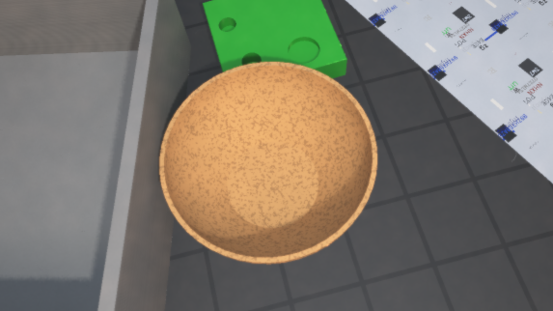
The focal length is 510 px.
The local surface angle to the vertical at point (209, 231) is 30°.
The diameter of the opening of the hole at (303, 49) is 2.0cm.
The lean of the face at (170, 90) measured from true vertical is 0°.
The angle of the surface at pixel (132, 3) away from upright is 0°.
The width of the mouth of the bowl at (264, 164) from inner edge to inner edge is 10.7cm.
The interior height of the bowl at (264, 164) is 4.3cm.
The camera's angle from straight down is 24°.
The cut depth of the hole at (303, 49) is 0.4cm.
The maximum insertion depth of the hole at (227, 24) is 0.9cm.
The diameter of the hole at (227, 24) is 1.2cm.
